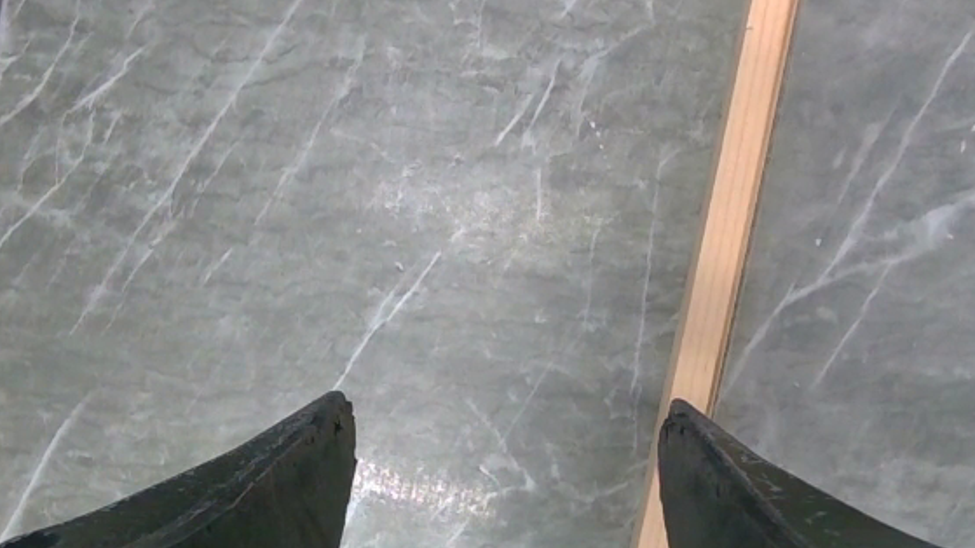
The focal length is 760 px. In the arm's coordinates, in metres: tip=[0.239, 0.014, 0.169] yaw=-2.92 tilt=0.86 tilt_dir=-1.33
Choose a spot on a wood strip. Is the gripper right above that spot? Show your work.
Wood strip: at (705, 321)
Going straight down, the gripper lands at: (532, 354)
Gap right in the image ≈ 0.068 m
Gap up in the image ≈ 0.014 m
Image right, in the arm's axes = (cos(yaw), sin(yaw)) = (cos(-2.92), sin(-2.92)) = (-0.976, -0.220)
Image up, in the arm's axes = (-sin(yaw), cos(yaw)) = (0.220, -0.976)
Move = gap right · image right + gap up · image up = 0.068 · (-0.976, -0.220) + 0.014 · (0.220, -0.976) = (-0.063, -0.029) m
Target = tip + move = (0.239, 0.014) + (-0.063, -0.029) = (0.176, -0.015) m
Length of the move = √((-0.063)² + (-0.029)²) = 0.069 m
Lined up (within 0.02 m)? 0.069 ≥ 0.02, so no
